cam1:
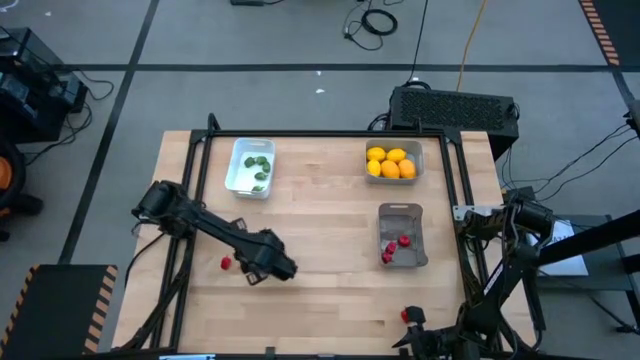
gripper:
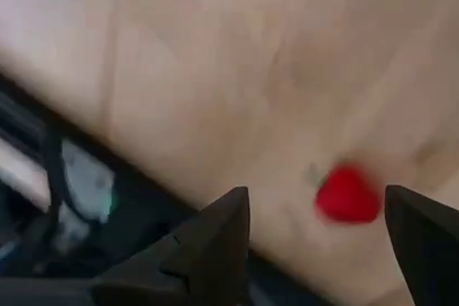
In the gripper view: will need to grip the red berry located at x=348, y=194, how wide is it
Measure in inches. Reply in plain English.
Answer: A grasp on the red berry located at x=348, y=194 requires a jaw opening of about 1.3 inches.
